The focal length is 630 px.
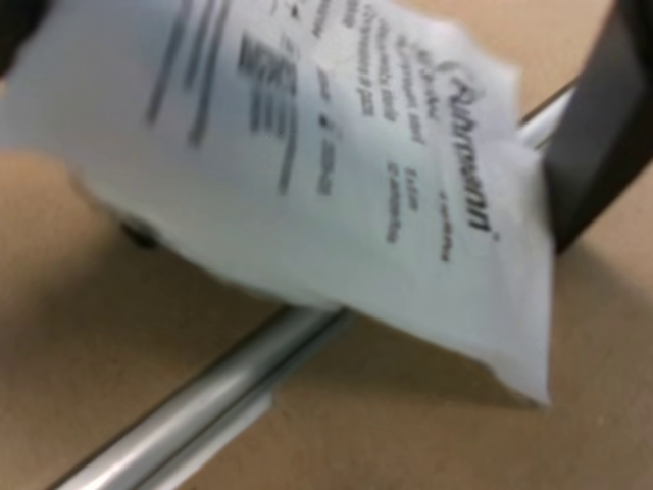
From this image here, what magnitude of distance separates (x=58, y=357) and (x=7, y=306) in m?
0.01

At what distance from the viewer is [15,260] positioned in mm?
118

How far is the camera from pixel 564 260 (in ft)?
0.41

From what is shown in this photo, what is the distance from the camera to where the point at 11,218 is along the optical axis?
123 millimetres

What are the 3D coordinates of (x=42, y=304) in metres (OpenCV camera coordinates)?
(-0.051, 0.011, 0.113)

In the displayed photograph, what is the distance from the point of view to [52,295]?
0.12 m

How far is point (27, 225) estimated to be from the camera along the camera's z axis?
122 mm

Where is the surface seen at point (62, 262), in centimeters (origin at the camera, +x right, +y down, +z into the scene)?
(-5.0, 0.4, 11.8)

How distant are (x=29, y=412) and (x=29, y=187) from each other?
48mm

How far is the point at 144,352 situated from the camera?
10.5 cm

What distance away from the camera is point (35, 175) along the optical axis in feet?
0.42

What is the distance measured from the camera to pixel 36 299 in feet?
0.37

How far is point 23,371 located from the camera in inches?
4.13

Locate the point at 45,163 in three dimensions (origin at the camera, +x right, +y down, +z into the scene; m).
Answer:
(-0.058, -0.016, 0.131)
